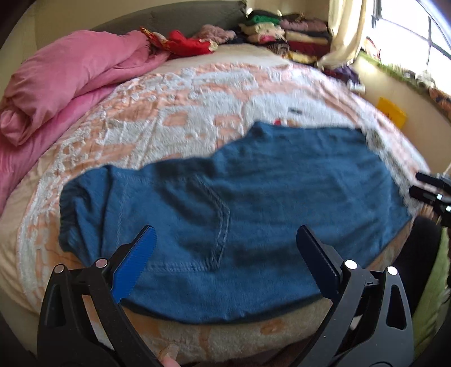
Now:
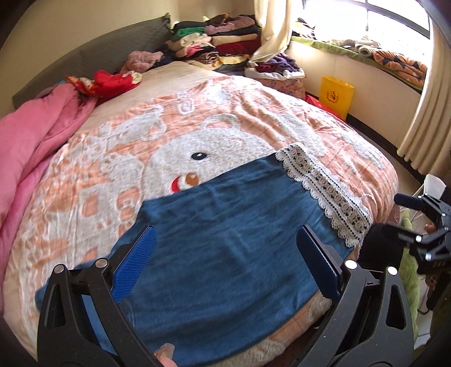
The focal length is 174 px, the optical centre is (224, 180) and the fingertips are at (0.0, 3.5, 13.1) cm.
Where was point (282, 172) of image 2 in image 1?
[364, 142]
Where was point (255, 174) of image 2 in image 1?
[347, 135]
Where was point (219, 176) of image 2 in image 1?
[321, 127]
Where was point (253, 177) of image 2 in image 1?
[347, 137]
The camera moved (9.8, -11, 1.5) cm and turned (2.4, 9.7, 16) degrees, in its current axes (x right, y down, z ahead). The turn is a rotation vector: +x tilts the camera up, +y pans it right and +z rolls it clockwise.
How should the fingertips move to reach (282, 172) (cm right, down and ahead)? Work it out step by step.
In image 1: (364, 142)
Lens distortion: too large to triangulate
Depth ≈ 26.9 cm
Right of the camera ≈ 9.2 cm
Down from the camera ≈ -1.4 cm
From the fingertips = (right, down, depth) - fingertips = (9.2, -1.4, 26.9) - (0.0, 3.5, 13.1) = (9.2, -4.9, 13.8) cm
Is that point where the fingertips would close? no
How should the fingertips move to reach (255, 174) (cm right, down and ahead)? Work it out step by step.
In image 1: (347, 135)
Lens distortion: too large to triangulate
Depth ≈ 26.4 cm
Right of the camera = (x - centre x) × depth / focal length = (255 - 224) × 26.4 / 174 = 4.7 cm
Down from the camera = (y - centre y) × depth / focal length = (174 - 180) × 26.4 / 174 = -0.9 cm
From the fingertips = (right, down, depth) - fingertips = (4.7, -0.9, 26.4) - (0.0, 3.5, 13.1) = (4.7, -4.4, 13.3) cm
Is that point where the fingertips would close? no
